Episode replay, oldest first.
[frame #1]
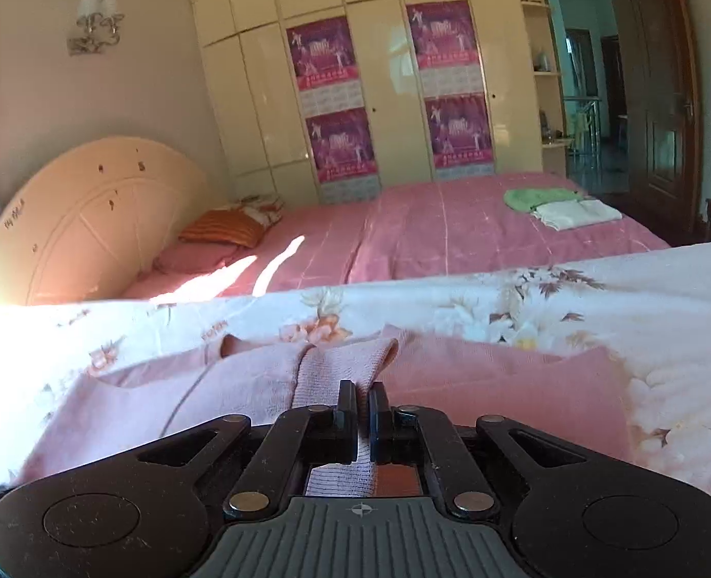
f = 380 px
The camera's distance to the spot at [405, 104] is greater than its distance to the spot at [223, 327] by 6 feet.
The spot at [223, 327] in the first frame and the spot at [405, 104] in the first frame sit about 7 feet from each other.
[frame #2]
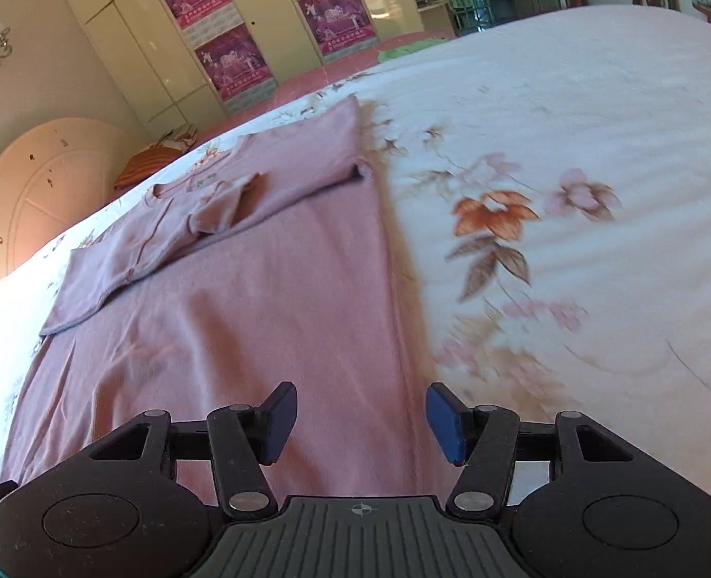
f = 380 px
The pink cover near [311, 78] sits 6 feet from the camera.
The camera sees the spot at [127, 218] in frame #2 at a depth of 2 feet.
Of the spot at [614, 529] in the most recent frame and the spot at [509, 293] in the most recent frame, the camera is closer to the spot at [614, 529] in the most recent frame.
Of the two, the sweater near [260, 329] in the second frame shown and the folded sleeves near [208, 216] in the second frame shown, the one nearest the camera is the sweater.
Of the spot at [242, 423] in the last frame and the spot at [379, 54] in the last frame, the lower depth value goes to the spot at [242, 423] in the last frame.
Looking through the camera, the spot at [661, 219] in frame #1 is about 7 feet away.
